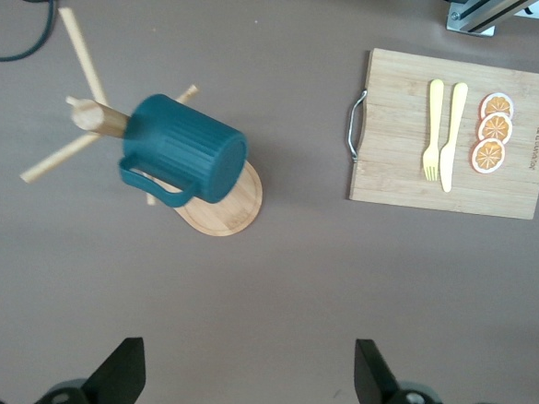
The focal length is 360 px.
[request] left/right distance from the fingertips to the dark teal ribbed cup
In metres, please.
[reply] left 0.080
[request] What's the approach distance from the fingertips to the dark teal ribbed cup? In metres, please. Leave out the unit.
[reply] 0.173
